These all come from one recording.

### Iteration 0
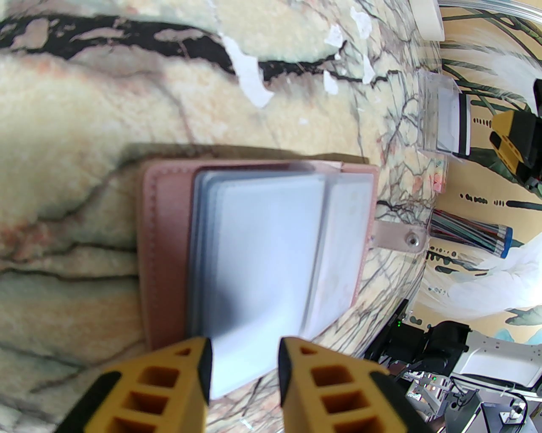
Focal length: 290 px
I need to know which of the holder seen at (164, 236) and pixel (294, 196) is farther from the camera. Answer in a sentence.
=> Comparing pixel (294, 196) and the holder seen at (164, 236), the more distant object is pixel (294, 196).
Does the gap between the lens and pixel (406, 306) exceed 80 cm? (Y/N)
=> N
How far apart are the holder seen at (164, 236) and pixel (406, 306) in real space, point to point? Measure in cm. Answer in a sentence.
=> Measured in 3D, the distance from the holder seen at (164, 236) to pixel (406, 306) is 52.2 cm.

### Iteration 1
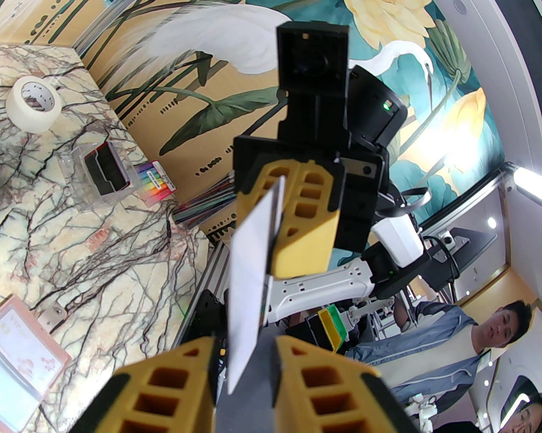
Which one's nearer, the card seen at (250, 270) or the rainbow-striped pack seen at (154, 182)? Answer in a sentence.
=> In the comparison between the card seen at (250, 270) and the rainbow-striped pack seen at (154, 182), the closer to the camera is the card.
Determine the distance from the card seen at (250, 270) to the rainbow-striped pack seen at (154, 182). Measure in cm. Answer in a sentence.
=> A straight line from the card seen at (250, 270) to the rainbow-striped pack seen at (154, 182) would be 57.2 cm long.
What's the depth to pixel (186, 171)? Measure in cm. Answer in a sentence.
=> In this image, the depth of pixel (186, 171) is roughly 73.4 cm.
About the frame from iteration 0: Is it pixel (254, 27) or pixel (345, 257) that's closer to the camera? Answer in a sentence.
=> Of pixel (254, 27) and pixel (345, 257), nearest the camera position is pixel (254, 27).

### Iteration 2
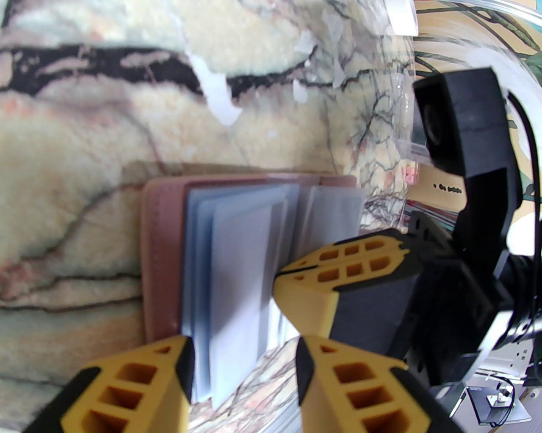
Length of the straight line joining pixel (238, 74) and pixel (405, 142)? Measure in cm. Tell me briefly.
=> Between pixel (238, 74) and pixel (405, 142), the distance is 32.4 cm.
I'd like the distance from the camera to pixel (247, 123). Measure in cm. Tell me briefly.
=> The camera's distance to pixel (247, 123) comes out to 10.7 cm.

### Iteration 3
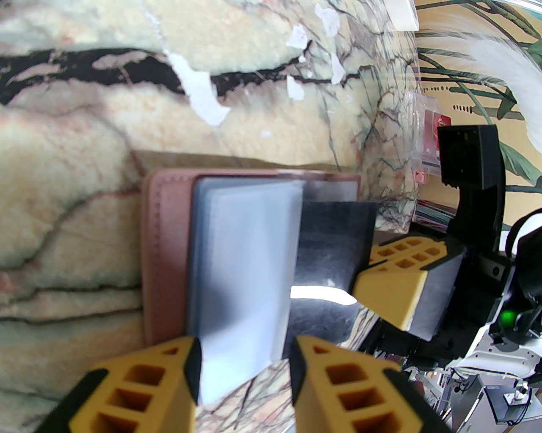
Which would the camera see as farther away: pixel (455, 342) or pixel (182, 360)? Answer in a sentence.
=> Of the two, pixel (455, 342) and pixel (182, 360), the farther is pixel (455, 342).
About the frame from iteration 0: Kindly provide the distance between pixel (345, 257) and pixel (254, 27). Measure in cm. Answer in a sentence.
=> The real-world distance between pixel (345, 257) and pixel (254, 27) is approximately 12.7 cm.
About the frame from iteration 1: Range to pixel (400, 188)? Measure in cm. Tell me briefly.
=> Measured from the camera, pixel (400, 188) is 68.1 cm away.
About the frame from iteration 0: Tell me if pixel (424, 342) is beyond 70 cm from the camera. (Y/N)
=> N
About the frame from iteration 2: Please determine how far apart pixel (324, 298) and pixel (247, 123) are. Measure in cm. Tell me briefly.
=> Pixel (324, 298) and pixel (247, 123) sit about 7.4 cm from each other.
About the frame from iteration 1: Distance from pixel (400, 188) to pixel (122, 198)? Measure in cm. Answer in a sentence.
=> Taking depth into account, pixel (122, 198) and pixel (400, 188) are 67.9 cm apart.
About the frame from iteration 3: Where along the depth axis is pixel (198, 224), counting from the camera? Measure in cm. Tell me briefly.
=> From the lens, pixel (198, 224) is about 8.2 cm away.
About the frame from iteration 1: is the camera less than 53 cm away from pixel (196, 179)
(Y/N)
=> N
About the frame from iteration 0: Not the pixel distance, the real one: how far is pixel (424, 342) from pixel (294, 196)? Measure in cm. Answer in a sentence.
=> In the real scene, pixel (424, 342) and pixel (294, 196) are separated by 40.9 cm, point to point.
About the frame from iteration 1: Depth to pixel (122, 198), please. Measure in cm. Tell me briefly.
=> From the lens, pixel (122, 198) is about 49.9 cm away.
